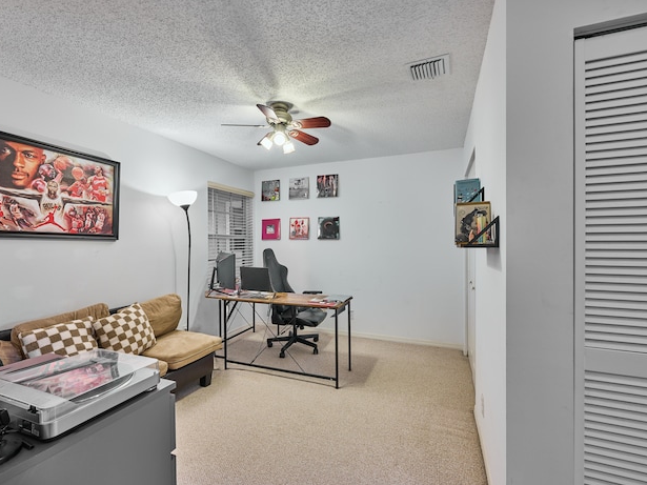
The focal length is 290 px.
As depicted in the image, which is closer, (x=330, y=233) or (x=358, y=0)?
(x=358, y=0)

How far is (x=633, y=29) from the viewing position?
1061 mm

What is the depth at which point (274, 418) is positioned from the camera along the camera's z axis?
7.64 ft

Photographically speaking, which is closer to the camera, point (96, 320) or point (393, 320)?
point (96, 320)

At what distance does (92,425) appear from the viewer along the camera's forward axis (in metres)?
0.76

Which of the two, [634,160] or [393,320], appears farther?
[393,320]

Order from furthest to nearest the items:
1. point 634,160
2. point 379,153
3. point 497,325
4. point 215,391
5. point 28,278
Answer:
point 379,153 → point 215,391 → point 28,278 → point 497,325 → point 634,160

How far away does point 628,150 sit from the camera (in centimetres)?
106

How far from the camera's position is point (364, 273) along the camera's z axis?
428cm

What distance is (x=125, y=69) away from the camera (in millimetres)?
2032

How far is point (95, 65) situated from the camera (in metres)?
1.98

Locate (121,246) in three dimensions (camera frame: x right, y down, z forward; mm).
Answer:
(-1989, 41, 2888)

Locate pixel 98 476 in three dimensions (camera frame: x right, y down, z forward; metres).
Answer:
(-0.59, 0.61, 0.77)

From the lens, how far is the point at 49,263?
235cm

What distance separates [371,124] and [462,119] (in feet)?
2.90

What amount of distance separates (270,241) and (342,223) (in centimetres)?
128

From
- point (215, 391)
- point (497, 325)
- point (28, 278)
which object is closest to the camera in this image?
point (497, 325)

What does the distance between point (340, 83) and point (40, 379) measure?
7.56 ft

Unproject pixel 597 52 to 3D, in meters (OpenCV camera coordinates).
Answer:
(1.01, -0.70, 1.09)

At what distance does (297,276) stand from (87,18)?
3.68 meters

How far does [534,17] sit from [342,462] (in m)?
2.48

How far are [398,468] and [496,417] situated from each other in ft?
2.49

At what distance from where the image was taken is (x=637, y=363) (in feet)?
3.45
